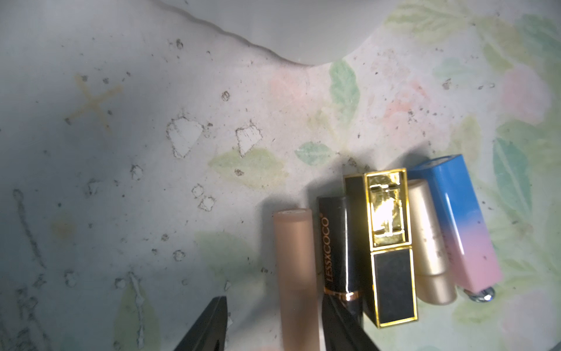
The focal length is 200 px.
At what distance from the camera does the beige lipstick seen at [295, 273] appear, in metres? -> 0.100 m from the camera.
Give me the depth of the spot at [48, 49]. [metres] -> Maybe 0.100 m.
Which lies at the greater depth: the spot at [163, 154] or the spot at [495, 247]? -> The more distant is the spot at [495, 247].
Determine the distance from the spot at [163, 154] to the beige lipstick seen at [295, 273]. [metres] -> They're about 0.092 m apart.
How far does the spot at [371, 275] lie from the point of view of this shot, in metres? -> Somewhere near 0.100 m.
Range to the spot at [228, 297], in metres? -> The camera is 0.112 m from the spot at [228, 297].
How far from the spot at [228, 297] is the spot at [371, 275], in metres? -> Somewhere around 0.078 m.
